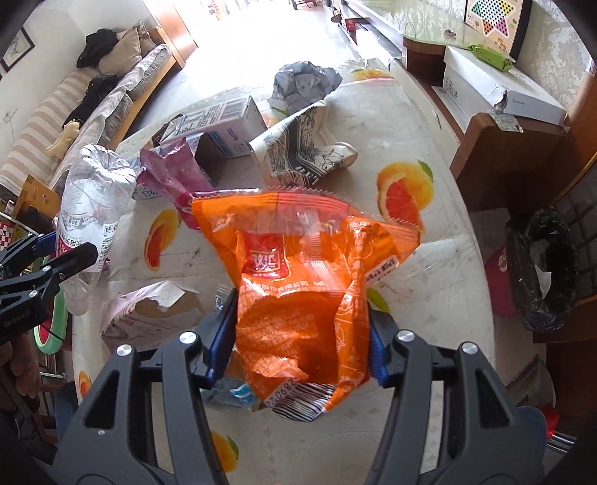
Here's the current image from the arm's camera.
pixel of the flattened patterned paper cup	(302,149)
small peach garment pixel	Not in view.
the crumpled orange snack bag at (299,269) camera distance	9.0 cm.
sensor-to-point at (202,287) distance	18.6 cm.
